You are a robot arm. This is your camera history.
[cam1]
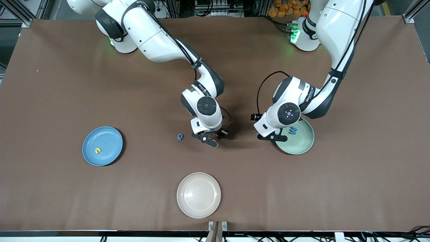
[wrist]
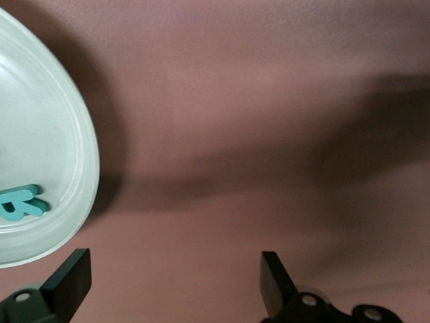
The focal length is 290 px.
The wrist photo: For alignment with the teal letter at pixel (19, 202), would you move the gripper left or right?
left

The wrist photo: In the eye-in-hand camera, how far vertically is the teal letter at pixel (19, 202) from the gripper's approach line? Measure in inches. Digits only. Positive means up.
0.9

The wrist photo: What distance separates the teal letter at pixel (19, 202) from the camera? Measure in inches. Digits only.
8.4

